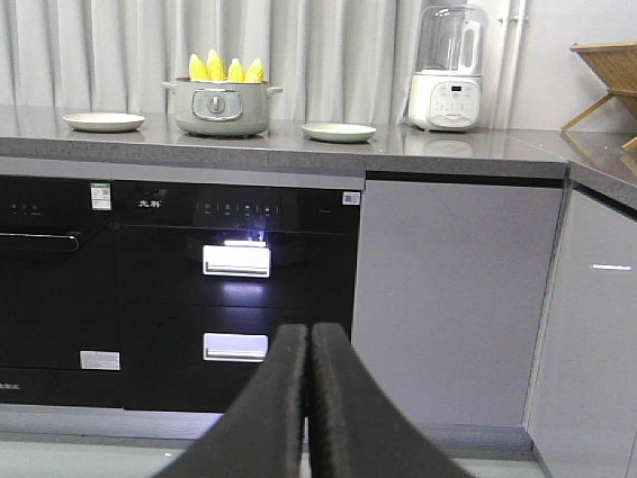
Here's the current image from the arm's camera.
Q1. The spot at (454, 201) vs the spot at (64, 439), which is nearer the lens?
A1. The spot at (454, 201).

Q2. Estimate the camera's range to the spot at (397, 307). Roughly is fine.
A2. Around 1.4 m.

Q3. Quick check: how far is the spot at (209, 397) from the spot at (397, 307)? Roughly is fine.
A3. Around 0.6 m.

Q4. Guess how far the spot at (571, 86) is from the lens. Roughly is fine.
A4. Around 1.8 m.

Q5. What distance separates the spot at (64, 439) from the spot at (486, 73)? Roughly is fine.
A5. Around 1.7 m.

